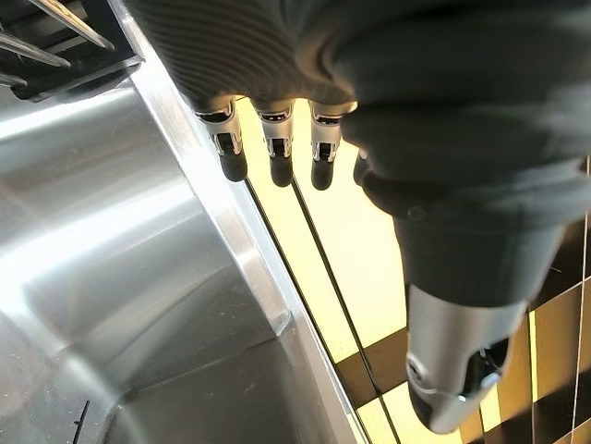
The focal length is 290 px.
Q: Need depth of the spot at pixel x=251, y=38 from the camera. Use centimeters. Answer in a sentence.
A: Relative to the camera, the spot at pixel x=251, y=38 sits at a depth of 6.2 centimeters.
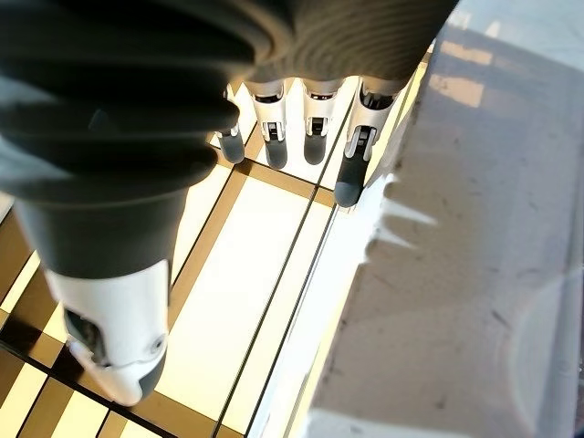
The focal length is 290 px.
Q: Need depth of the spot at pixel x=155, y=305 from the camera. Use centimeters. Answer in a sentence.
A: Relative to the camera, the spot at pixel x=155, y=305 sits at a depth of 7.1 centimeters.
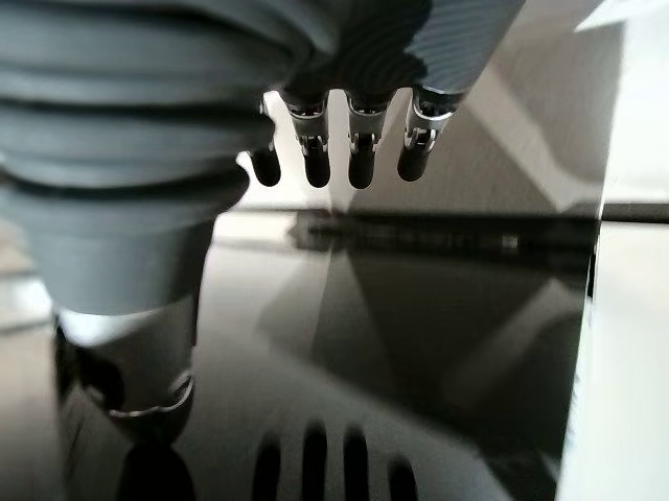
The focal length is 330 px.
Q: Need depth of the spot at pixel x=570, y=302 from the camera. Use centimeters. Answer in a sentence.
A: Relative to the camera, the spot at pixel x=570, y=302 sits at a depth of 11.4 centimeters.
